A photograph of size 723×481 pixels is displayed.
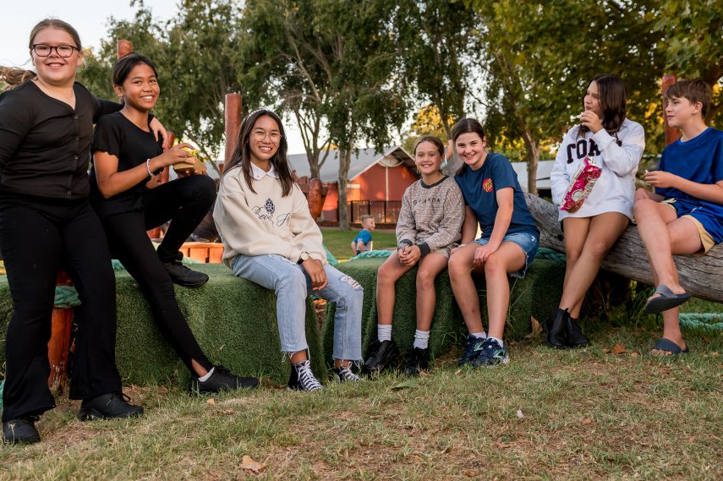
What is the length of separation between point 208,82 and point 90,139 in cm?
2500

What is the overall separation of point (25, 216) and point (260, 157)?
5.05ft

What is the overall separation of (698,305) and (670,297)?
4.17m

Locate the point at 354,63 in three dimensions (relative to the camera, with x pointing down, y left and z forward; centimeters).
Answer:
(-606, 23, 2293)

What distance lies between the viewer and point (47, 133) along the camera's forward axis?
10.0 feet

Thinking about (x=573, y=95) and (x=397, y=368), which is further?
(x=573, y=95)

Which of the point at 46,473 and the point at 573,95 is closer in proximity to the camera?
the point at 46,473

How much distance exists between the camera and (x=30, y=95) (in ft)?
9.88

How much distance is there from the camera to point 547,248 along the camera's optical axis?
5.53 meters

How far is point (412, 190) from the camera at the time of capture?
4.88m

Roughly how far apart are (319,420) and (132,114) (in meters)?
1.98

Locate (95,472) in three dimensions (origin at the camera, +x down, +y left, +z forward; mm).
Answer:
(897, 1028, 2575)

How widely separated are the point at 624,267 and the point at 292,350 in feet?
7.96

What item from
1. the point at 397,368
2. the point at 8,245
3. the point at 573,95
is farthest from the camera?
the point at 573,95

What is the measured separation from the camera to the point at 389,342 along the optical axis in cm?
447

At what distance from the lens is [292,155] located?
46.6m

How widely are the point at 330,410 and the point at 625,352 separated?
6.68 feet

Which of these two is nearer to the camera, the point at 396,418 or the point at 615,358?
the point at 396,418

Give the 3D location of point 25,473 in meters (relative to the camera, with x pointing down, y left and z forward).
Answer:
(0.91, 1.30, 2.58)

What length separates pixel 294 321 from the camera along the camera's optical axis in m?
3.84

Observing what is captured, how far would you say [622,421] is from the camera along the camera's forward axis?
3.06 meters

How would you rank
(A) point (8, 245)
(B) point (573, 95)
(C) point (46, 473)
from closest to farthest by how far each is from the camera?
1. (C) point (46, 473)
2. (A) point (8, 245)
3. (B) point (573, 95)

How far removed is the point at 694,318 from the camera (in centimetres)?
560
